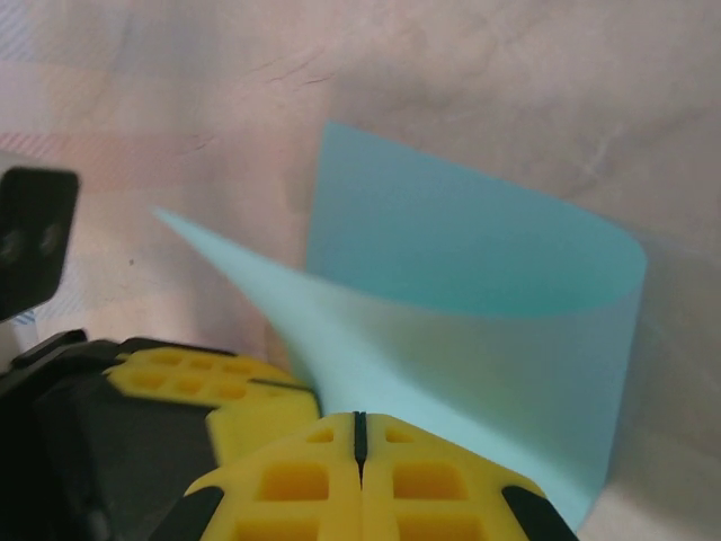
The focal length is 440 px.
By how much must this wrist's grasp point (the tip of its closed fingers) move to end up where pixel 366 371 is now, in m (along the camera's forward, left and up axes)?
(0.035, -0.002, 0.007)

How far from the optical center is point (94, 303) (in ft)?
1.116

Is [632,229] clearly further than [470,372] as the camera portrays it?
No

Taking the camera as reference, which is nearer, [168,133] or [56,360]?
[56,360]

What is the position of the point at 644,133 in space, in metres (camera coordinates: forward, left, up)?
(0.069, -0.046, 0.022)

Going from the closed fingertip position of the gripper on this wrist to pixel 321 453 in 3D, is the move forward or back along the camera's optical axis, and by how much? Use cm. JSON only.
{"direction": "back", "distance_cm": 2.0}

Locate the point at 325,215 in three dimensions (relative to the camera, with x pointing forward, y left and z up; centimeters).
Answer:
(12.7, 0.9, 1.6)

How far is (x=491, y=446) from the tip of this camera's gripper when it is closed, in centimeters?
3.2

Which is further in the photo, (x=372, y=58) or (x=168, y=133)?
(x=168, y=133)

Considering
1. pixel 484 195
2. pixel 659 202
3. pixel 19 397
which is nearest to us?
pixel 659 202

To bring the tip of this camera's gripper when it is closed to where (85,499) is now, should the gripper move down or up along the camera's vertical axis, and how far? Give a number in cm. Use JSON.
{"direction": "down", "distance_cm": 2.8}

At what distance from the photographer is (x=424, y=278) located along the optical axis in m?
0.106

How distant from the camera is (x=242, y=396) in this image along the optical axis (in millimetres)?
136

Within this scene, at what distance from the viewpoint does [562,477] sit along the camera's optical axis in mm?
91

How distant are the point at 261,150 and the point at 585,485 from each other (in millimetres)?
124

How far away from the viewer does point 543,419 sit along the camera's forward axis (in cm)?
9.0

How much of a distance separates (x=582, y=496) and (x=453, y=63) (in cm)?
9.2

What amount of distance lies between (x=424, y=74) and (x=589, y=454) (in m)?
0.085

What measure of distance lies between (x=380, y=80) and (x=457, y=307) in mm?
56

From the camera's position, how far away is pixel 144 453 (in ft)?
0.394

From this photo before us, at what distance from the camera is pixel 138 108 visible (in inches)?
8.14

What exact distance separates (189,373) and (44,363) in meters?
0.043

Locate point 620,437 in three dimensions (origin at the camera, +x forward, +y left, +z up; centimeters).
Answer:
(8.1, -4.9, -3.1)

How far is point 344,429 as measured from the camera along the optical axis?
0.268 feet

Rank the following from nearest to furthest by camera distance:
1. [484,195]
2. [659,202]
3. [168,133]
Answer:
[659,202]
[484,195]
[168,133]

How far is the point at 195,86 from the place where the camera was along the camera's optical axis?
0.165m
